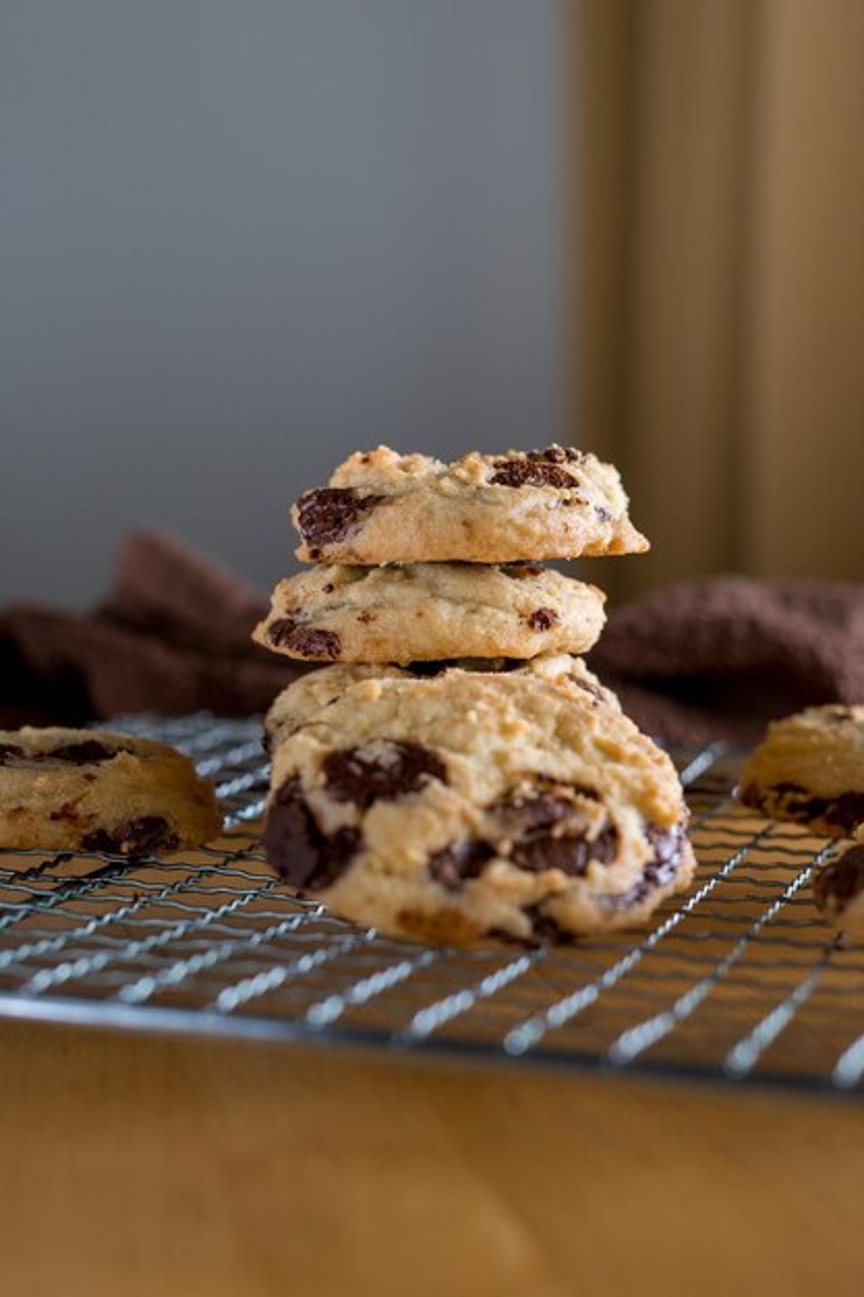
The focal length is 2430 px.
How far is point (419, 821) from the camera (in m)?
0.41
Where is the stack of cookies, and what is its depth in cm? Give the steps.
Location: (463, 707)
Opposite edges: (417, 454), (508, 939)
Apparent span = √((508 − 417)² + (939 − 454)²) = 493 px
Physical span ≈ 8.8 cm
Distance from the camera = focal length × physical span ÷ apparent span = 2430 × 8.8 ÷ 493 = 43.4 cm
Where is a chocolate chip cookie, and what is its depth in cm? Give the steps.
Location: (477, 811)
Opposite edges: (270, 794), (684, 831)
Apparent span = √((684 − 270)² + (831 − 794)²) = 416 px
Physical span ≈ 7.1 cm
Distance from the camera = focal length × physical span ÷ apparent span = 2430 × 7.1 ÷ 416 = 41.5 cm
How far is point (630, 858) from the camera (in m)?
0.41
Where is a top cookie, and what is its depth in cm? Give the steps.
Location: (467, 508)
Opposite edges: (293, 516), (624, 504)
Apparent span = √((624 − 293)² + (516 − 504)²) = 331 px
Physical span ≈ 6.5 cm
Distance from the camera = focal length × physical span ÷ apparent span = 2430 × 6.5 ÷ 331 = 47.7 cm
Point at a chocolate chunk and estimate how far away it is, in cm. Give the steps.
Location: (380, 771)
Opposite edges: (326, 777), (444, 765)
Apparent span = √((444 − 326)² + (777 − 765)²) = 119 px
Physical span ≈ 2.0 cm
Distance from the camera = focal length × physical span ÷ apparent span = 2430 × 2.0 ÷ 119 = 40.8 cm
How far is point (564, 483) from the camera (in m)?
0.48
